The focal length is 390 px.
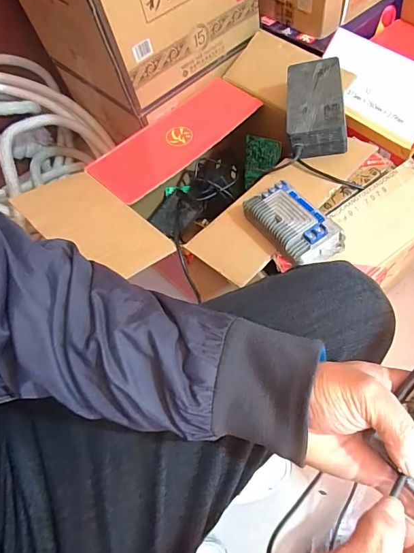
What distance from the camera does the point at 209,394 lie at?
29.7 centimetres

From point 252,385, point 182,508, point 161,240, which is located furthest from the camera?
point 161,240

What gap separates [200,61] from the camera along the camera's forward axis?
798 mm

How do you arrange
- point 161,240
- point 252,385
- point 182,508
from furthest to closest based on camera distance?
point 161,240, point 182,508, point 252,385

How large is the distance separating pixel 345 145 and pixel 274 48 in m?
0.339

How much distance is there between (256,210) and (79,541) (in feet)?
1.419

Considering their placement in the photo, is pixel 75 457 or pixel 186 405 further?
pixel 75 457

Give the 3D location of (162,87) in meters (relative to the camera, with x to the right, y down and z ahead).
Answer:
(-0.081, -0.396, 0.776)

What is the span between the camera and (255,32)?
81.6 centimetres

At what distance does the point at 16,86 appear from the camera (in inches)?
36.53

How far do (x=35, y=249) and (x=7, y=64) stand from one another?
854 mm

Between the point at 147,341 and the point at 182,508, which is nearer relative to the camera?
the point at 147,341

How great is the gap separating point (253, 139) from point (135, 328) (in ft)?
2.227

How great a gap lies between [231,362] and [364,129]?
64.4 cm

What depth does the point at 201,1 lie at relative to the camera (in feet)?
2.302

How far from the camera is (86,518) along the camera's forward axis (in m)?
0.346

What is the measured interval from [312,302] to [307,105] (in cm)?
45.3

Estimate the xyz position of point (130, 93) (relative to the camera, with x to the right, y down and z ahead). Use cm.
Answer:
(-13.8, -36.2, 74.3)

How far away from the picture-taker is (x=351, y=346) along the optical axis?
13.34 inches

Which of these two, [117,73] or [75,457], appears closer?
[75,457]

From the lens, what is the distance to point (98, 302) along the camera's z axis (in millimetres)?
322

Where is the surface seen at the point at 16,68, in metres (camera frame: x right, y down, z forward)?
(-0.437, -0.509, 0.953)

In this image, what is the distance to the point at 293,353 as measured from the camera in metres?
0.297
